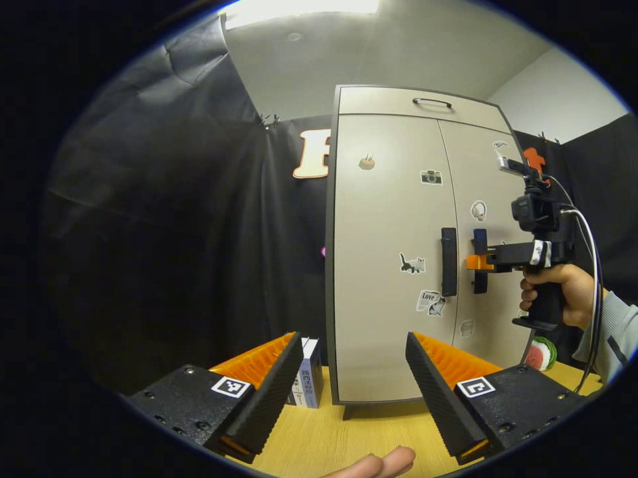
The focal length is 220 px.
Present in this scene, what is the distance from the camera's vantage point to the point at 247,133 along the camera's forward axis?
2.815ft

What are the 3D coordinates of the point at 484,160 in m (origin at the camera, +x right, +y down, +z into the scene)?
(0.387, -0.222, 0.366)

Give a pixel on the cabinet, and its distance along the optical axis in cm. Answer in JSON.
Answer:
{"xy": [395, 252], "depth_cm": 38.1}

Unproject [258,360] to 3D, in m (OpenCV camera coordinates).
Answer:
(-0.038, 0.078, 0.101)

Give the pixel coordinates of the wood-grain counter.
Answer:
[329,438]

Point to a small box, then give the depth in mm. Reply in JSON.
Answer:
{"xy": [308, 381], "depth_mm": 450}

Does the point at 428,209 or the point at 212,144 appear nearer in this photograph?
the point at 428,209

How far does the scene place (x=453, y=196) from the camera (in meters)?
0.372

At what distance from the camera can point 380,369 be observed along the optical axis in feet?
1.169

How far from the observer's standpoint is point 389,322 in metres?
0.367

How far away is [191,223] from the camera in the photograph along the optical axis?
1.890 feet

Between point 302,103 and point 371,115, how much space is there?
119.4 cm

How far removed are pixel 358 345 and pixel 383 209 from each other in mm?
315

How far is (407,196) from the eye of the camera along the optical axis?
0.390 metres

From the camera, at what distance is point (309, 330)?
34.88 inches

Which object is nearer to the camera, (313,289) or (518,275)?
(518,275)

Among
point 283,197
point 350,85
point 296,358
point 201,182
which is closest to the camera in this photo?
point 296,358

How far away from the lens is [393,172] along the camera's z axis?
40.1cm

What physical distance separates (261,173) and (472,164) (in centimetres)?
91.5

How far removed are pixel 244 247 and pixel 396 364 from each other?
73.1cm
